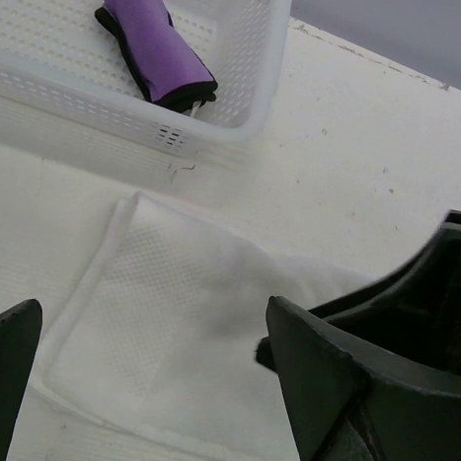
Operator: Which object is more distant from the gripper's fingertips, the basket at pixel (41, 53) or the purple cloth at pixel (168, 64)?
[1] the basket
[2] the purple cloth
Robot: [1] the basket
Operator: Would a person carrying the basket at pixel (41, 53) over to the white towel at pixel (146, 352) have to move it toward the right or the left side of the photo?
[1] right
[2] left
Robot: [1] right
Operator: On screen, is the basket at pixel (41, 53) positioned down or up compared with the white towel at pixel (146, 352)?
[1] up
[2] down
Robot: [1] up
